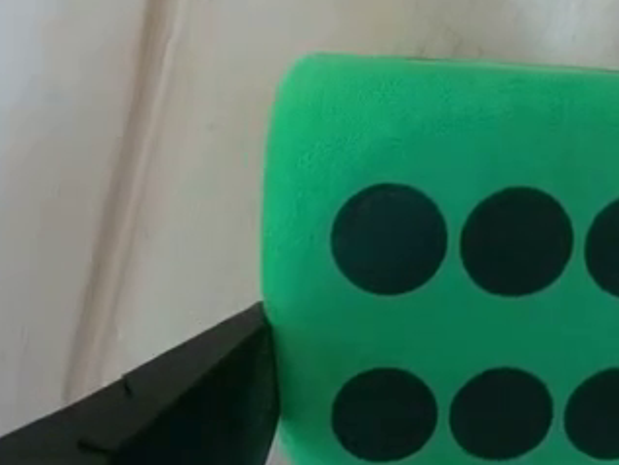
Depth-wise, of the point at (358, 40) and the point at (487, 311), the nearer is the point at (487, 311).
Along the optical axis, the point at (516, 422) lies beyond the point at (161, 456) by 23 mm.
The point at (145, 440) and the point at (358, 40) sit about 116 mm from each other.
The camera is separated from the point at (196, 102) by 168 mm.
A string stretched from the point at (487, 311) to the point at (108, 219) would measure 120 mm.
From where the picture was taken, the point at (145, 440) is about 68 mm away.
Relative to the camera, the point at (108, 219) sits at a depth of 180 mm.
